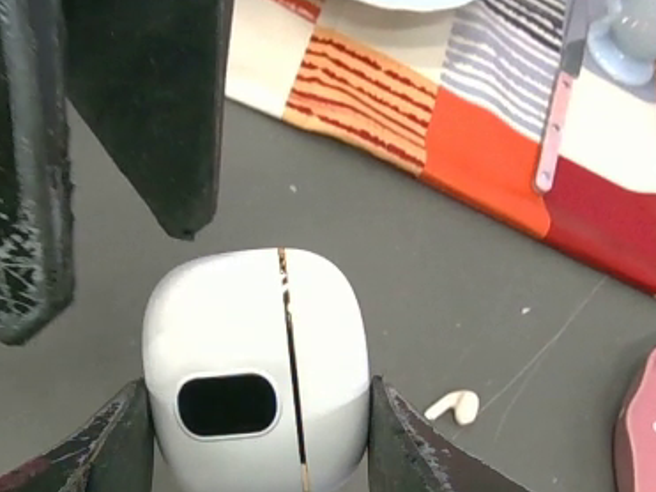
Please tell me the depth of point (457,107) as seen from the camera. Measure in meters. Point (457,107) sits about 0.477 metres away.
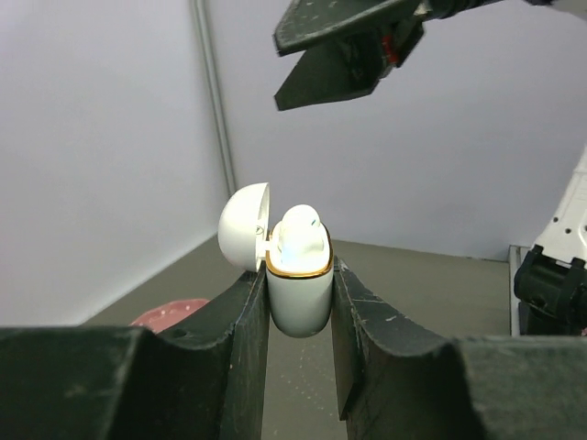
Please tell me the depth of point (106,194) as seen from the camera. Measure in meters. Point (106,194) sits about 0.720 metres away.
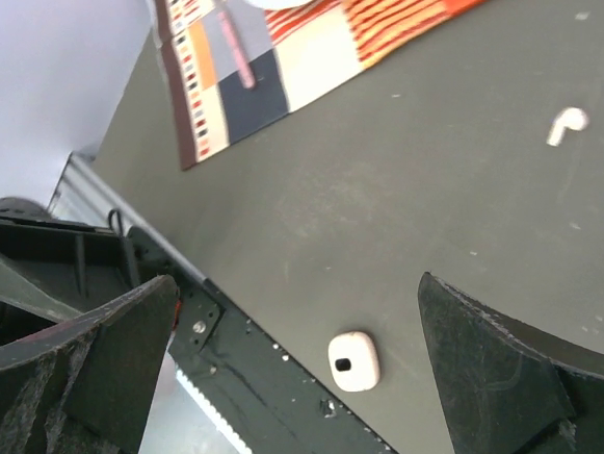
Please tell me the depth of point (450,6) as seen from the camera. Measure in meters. Point (450,6) sits about 0.366 metres away.
